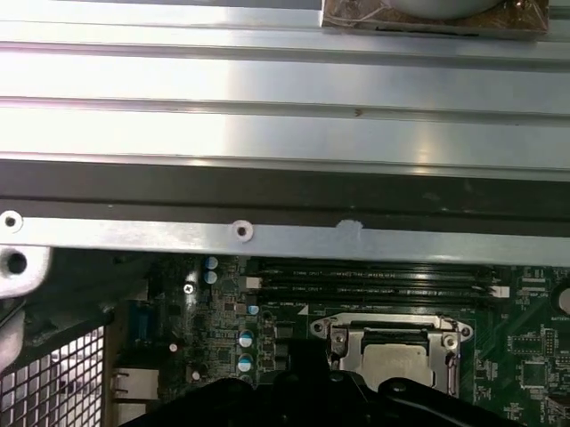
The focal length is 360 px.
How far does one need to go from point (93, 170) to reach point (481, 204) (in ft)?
0.273

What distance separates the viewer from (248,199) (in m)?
0.075

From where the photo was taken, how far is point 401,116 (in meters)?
0.254

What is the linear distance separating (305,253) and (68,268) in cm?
7.5

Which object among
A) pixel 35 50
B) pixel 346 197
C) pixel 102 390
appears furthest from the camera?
pixel 35 50

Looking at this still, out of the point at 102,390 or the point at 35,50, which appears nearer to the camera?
the point at 102,390

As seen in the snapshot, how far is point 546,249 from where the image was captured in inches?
2.98

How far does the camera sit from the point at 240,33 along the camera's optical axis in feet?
0.829

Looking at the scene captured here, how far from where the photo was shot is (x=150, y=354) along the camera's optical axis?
20.8cm

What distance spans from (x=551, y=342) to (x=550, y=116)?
0.516 feet

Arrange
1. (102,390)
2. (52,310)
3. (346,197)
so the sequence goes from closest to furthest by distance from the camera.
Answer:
(346,197) → (52,310) → (102,390)

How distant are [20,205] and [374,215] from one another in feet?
0.251

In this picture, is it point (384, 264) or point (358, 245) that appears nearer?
point (358, 245)

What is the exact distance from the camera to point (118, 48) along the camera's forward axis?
0.251 metres

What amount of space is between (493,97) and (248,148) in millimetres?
181

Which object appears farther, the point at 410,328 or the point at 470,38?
the point at 470,38

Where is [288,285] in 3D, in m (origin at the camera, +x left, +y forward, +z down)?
(-0.003, 0.221, 0.042)

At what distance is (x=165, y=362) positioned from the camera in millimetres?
204

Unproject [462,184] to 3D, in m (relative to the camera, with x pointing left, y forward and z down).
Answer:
(-0.038, 0.075, -0.007)

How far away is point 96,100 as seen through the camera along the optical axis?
0.817ft

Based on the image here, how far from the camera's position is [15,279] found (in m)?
0.077

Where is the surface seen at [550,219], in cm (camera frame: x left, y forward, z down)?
(-5.8, 7.5, 0.0)

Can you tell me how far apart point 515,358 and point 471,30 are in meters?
0.224
